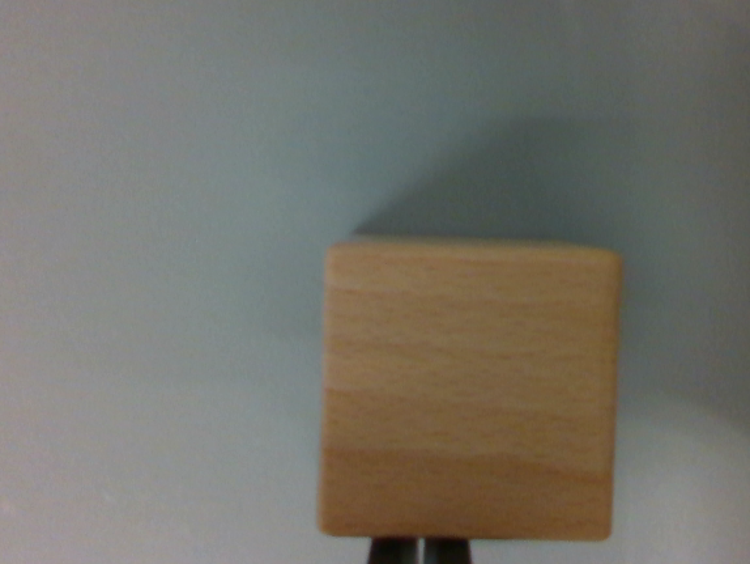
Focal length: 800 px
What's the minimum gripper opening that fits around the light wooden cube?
It measures about 0.043 meters.
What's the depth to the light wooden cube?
The camera is 0.116 meters from the light wooden cube.
